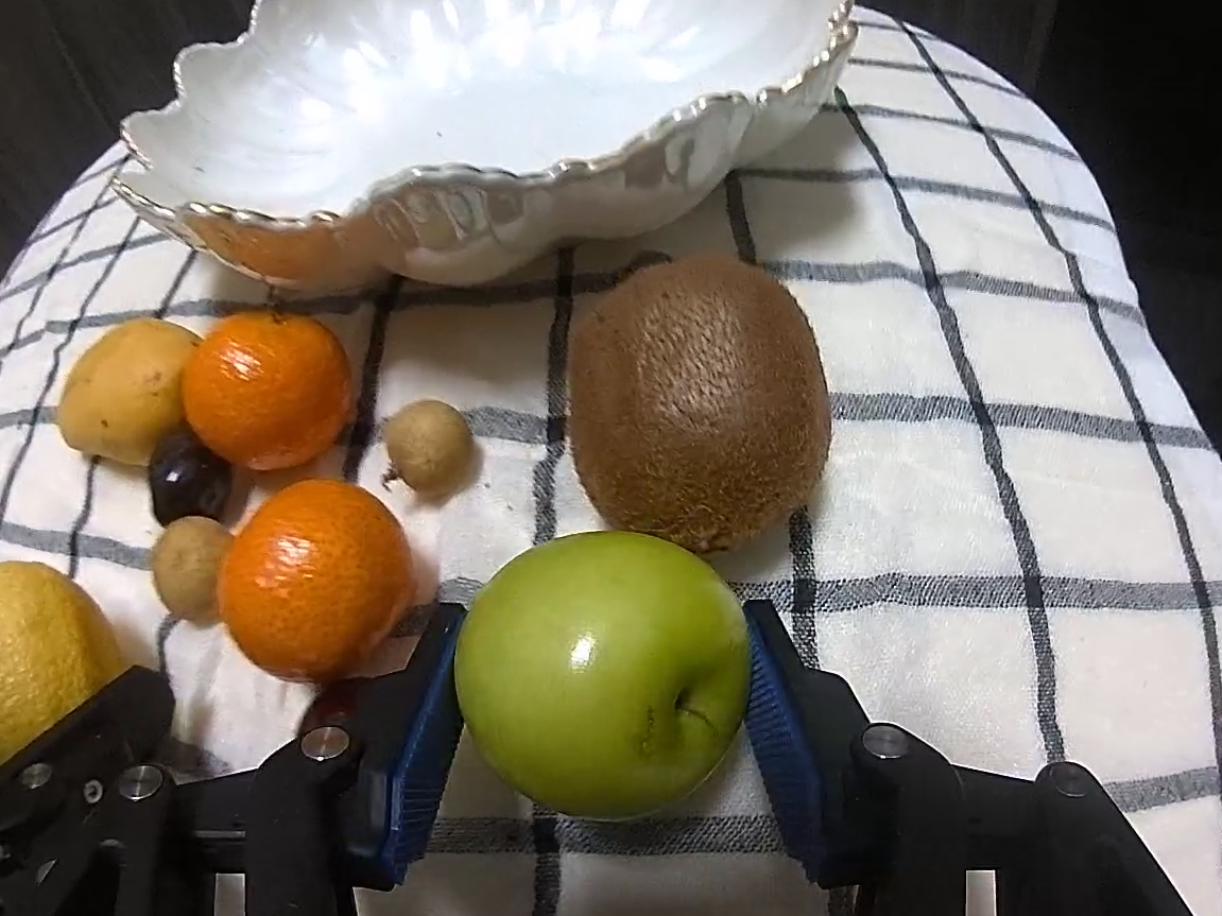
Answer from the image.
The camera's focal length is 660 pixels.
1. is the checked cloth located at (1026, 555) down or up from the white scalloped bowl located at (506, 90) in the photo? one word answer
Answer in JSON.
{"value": "down"}
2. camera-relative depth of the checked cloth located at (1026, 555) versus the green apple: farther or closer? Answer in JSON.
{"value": "farther"}
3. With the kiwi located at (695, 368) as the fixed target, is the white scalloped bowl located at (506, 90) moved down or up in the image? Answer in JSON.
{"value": "down"}
